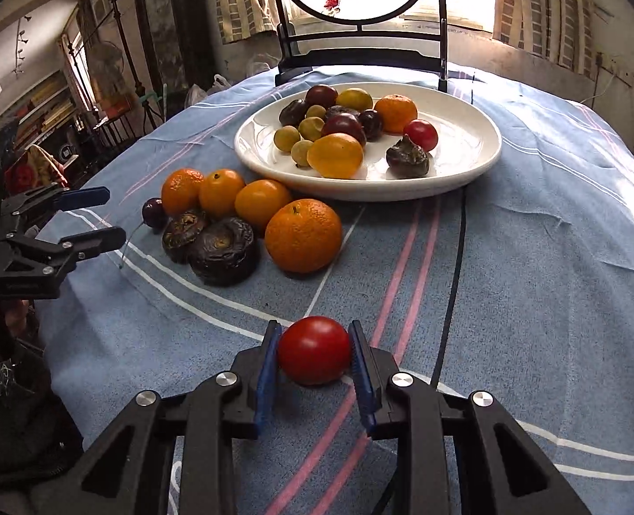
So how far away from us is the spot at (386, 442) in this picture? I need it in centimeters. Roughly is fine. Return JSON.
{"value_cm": 9}
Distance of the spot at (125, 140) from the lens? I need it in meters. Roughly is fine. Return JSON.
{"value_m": 2.43}
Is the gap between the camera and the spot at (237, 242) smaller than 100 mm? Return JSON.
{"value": false}
